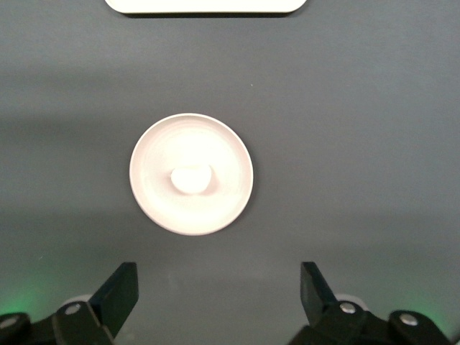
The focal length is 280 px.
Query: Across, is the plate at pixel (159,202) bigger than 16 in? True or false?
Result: False
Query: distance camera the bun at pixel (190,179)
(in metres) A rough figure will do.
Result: 0.42 m
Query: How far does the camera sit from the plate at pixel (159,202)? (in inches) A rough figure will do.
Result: 18 in
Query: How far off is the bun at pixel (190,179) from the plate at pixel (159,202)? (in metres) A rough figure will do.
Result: 0.08 m
